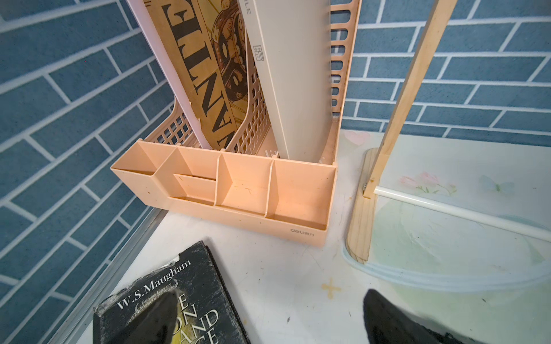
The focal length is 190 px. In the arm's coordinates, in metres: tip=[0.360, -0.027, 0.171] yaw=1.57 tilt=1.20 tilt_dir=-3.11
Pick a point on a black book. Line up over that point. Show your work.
Black book: pixel (182, 289)
Where the gripper would land: (279, 336)
Error right in the image ≈ -0.124 m
Error up in the image ≈ 0.047 m
Image right, in the arm's axes = (cos(yaw), sin(yaw)) = (cos(1.57), sin(1.57)) = (0.001, 1.000)
Image up, in the arm's axes = (-sin(yaw), cos(yaw)) = (-1.000, 0.001)
Move = error right × image right + error up × image up = -0.124 × (0.001, 1.000) + 0.047 × (-1.000, 0.001) = (-0.047, -0.124) m
Goal = tip + move = (0.360, -0.027) + (-0.047, -0.124) = (0.313, -0.151) m
Distance to move = √((-0.047)² + (-0.124)²) = 0.133 m
Lined up before the move (within 0.02 m)? 0.133 ≥ 0.02, so no
